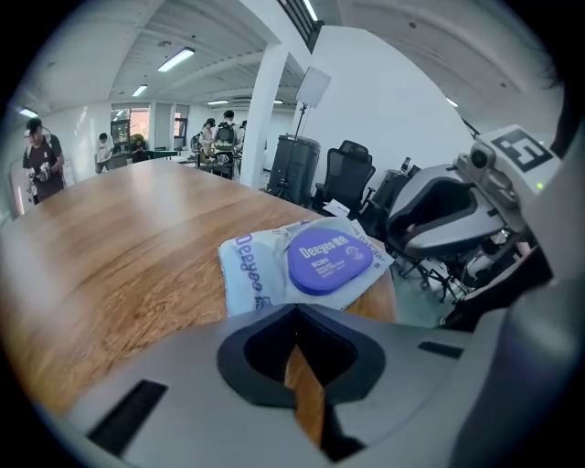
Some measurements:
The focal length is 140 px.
Between the surface at (308,249) and the surface at (321,165), how far is it in millimetres? Leave out the unit.
2483

What depth would a depth sensor at the camera report for the purple lid in millimetres? Leave out the unit.
133

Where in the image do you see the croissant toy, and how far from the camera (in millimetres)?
can't see any croissant toy

